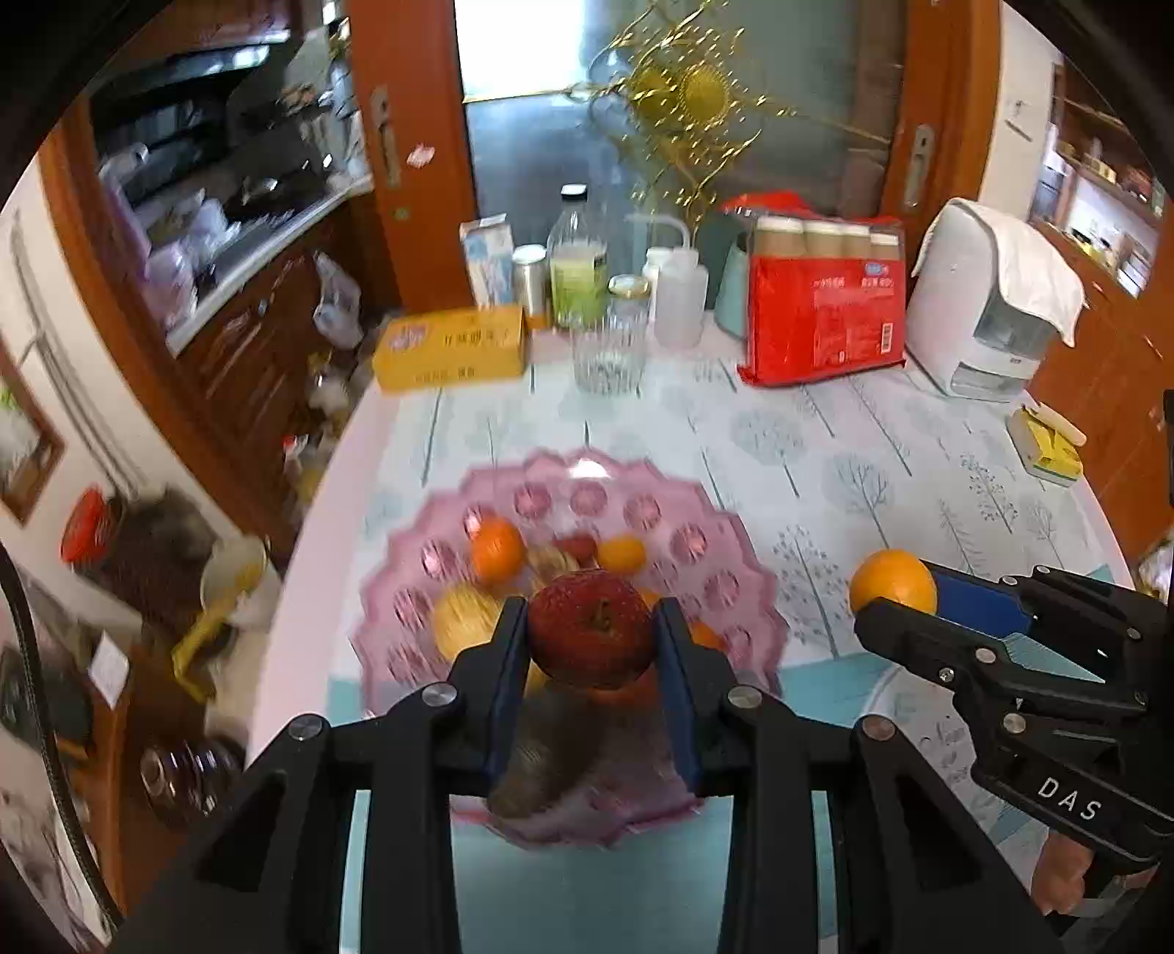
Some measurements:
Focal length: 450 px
Query: Imagine someone sliding the red package located at (817, 316) over to the red fruit located at (588, 624). Right or left, in the image?
Result: Left.
Query: quick one: in the image, would the red package located at (817, 316) go down or up to get to the red fruit located at (588, 624)?
Result: Down.
Query: The red fruit located at (588, 624) is fixed. To meet it, should the pink scalloped tray located at (703, 561) go farther from the camera or closer to the camera? Reply with one of those two words.
Result: Closer.
Query: Based on the photo, is the red fruit located at (588, 624) too wide to grip with fingers that open to 10 mm?
Result: Yes.
Query: From the camera's point of view, does the red fruit located at (588, 624) need to move closer or farther to get to the red package located at (817, 316)?
Result: Farther.
Query: in the photo, does the pink scalloped tray located at (703, 561) have to go down or up to get to the red package located at (817, 316)?
Result: Up.
